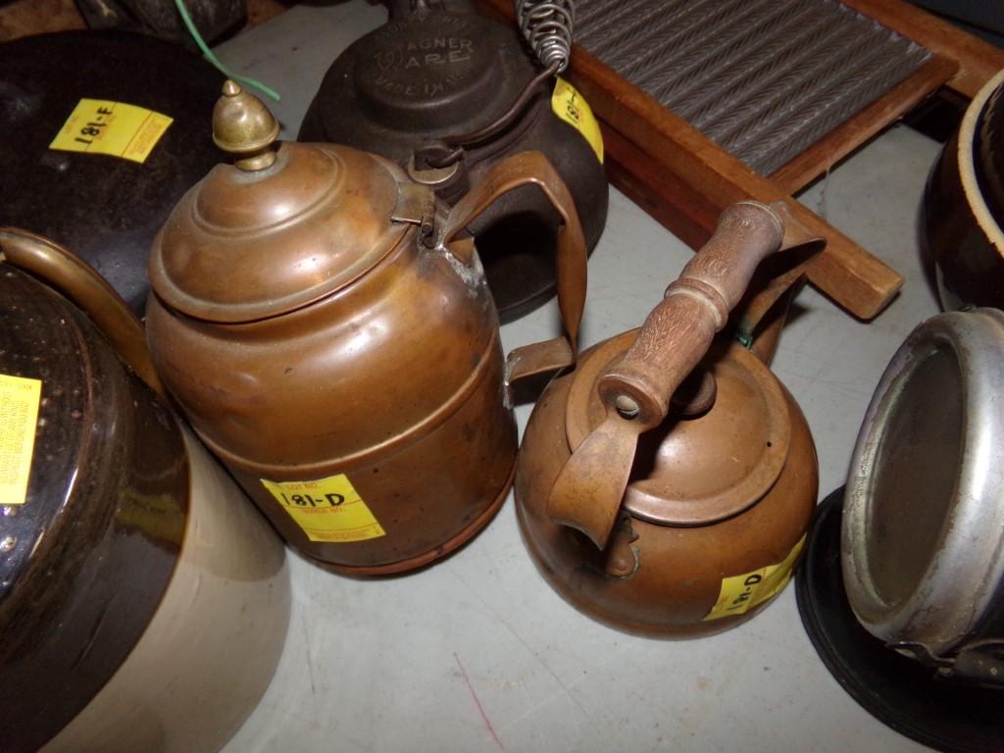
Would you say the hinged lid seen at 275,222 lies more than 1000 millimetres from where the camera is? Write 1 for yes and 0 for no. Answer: 0
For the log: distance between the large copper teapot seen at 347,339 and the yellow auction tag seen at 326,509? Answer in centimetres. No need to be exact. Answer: 10 centimetres.
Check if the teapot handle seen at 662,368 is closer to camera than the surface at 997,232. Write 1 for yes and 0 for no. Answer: 1
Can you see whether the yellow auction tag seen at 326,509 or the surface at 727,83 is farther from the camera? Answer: The surface at 727,83.
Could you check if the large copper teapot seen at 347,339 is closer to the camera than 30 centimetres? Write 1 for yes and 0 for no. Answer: 0
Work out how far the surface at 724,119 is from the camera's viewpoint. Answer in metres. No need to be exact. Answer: 0.69 metres.
